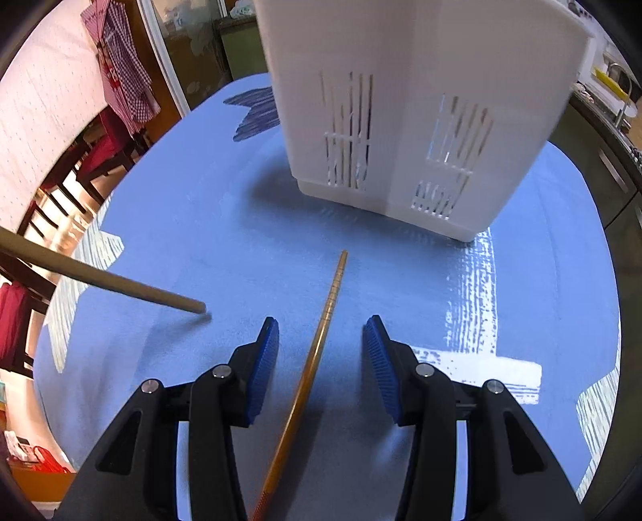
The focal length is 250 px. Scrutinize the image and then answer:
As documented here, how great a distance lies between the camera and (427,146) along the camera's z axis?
9.7cm

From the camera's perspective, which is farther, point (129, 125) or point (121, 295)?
point (129, 125)

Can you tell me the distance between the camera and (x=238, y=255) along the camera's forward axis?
154 mm

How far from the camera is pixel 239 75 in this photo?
1113mm

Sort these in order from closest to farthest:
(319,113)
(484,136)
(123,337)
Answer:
(484,136), (319,113), (123,337)

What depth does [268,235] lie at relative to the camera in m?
0.16

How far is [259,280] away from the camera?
14.5cm

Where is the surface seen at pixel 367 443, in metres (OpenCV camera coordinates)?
(0.024, 0.090, 0.099)

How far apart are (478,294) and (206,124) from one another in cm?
33.1

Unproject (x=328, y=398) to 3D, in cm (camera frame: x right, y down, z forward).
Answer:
(0.4, 6.8, 11.2)

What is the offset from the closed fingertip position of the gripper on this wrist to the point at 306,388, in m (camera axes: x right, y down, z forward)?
(-0.008, 0.026, -0.015)

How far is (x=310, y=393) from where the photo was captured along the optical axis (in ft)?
0.37

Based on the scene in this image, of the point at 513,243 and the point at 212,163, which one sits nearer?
the point at 513,243

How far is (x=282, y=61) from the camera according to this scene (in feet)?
0.27

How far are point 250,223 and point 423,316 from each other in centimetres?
12.7

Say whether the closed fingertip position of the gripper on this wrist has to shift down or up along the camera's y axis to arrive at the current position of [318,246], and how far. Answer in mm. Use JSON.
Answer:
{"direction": "up", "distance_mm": 48}

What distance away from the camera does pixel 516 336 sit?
114mm

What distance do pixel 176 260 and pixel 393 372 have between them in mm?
157

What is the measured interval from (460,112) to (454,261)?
0.310 ft

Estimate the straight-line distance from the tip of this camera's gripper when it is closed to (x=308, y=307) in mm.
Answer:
16

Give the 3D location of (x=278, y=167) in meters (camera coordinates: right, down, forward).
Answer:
(-0.034, -0.080, 0.190)

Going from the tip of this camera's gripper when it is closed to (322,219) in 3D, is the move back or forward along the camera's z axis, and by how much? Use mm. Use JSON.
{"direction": "forward", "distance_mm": 33}

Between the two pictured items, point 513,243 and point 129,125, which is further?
point 129,125

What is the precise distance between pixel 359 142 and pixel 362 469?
16.7 centimetres

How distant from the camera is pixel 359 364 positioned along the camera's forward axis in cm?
11.9

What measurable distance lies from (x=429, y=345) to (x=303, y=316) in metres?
0.07

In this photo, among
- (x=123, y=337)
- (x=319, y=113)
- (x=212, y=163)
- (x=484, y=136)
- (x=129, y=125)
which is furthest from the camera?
(x=129, y=125)
